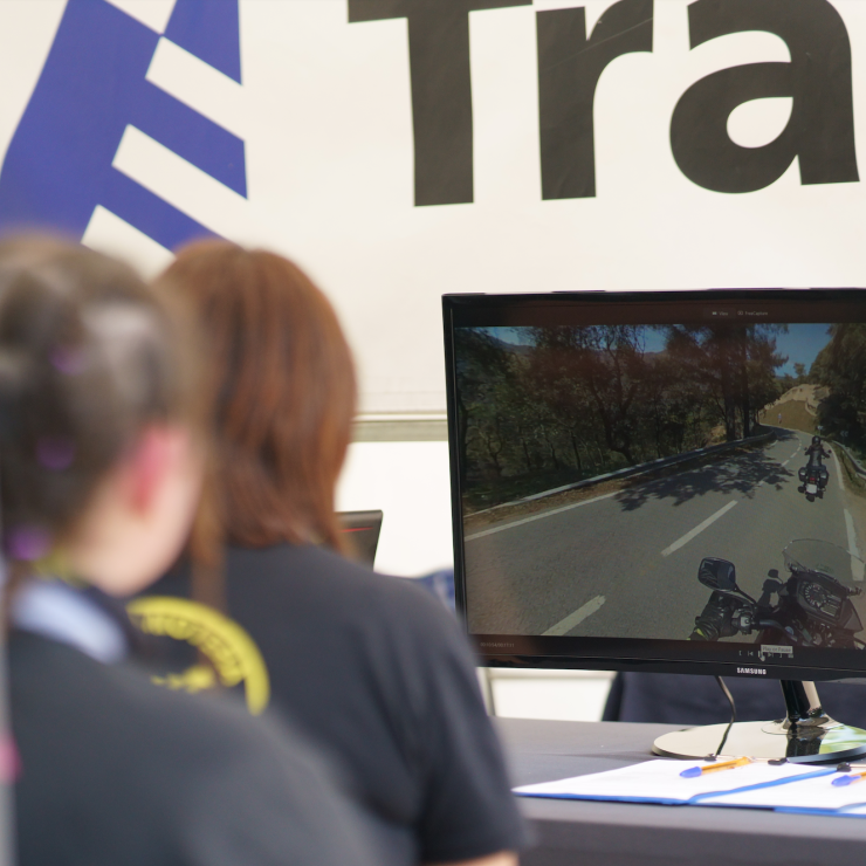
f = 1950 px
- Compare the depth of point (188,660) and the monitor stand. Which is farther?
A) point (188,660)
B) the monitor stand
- B)
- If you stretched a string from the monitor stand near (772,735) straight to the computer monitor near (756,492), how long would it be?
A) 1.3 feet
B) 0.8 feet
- B)
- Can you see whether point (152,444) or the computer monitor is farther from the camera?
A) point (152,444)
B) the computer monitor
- B)
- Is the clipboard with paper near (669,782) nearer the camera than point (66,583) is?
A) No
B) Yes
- A)
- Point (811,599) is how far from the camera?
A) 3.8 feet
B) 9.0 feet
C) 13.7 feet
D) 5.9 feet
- D)
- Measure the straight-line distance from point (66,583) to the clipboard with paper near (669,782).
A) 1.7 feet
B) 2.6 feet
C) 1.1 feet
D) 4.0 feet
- B)
